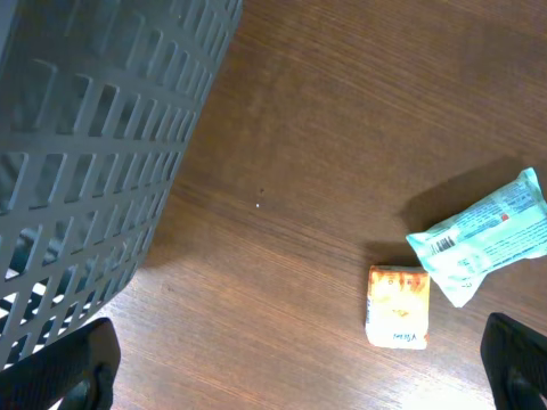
(1) teleop check: sideways distance from claw to the teal packet seen at (508, 229)? In millimetres, please.
Solution: 176 right
(2) teleop check: sideways distance from claw to the grey slatted basket seen at (75, 78)? In millimetres, please.
Solution: 93 left
(3) Up or down, going by the wrist camera, to point the end effector at the grey slatted basket seen at (75, 78)?
Solution: up
(4) After a 40 mm push forward along its pointing axis, is the end effector still shy of the grey slatted basket seen at (75, 78)?
Solution: Yes
(5) Along the viewing direction, how far away is the teal packet seen at (508, 229)? In millimetres, please.
Solution: 315
